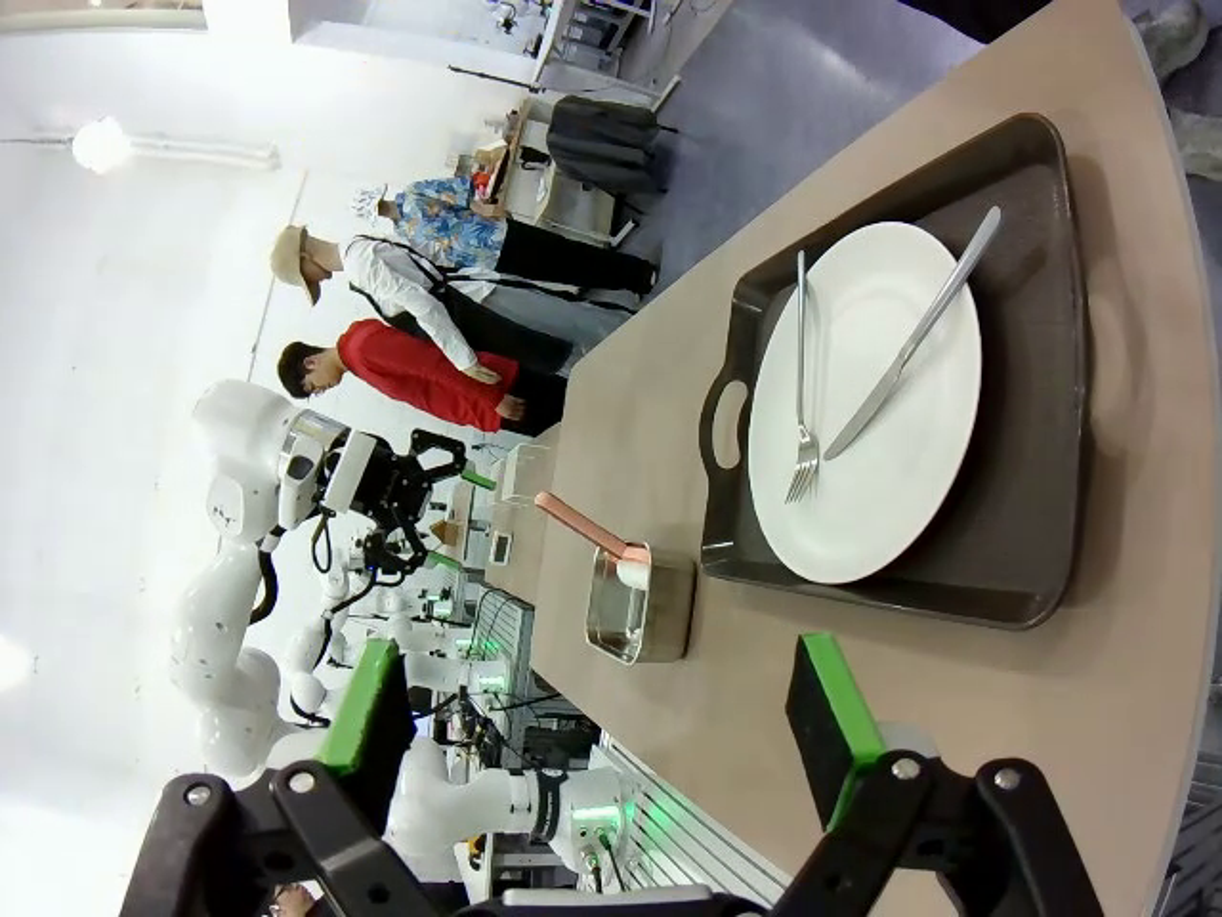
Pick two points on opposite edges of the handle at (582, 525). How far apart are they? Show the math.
Actual span ≈ 11.0 cm
Endpoints: (537, 495), (624, 553)
Span in the image = √((624 - 537)² + (553 - 495)²) = 105 px
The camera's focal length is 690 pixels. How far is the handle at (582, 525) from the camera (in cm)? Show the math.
Distance = focal length · actual span / span in the image = 690 · 11.0 / 105 = 72.3 cm
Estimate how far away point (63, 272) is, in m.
3.341
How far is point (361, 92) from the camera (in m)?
3.669
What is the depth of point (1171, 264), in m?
0.251
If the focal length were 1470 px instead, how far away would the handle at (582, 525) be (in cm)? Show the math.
Distance = focal length · actual span / span in the image = 1470 · 11.0 / 105 = 154.0 cm
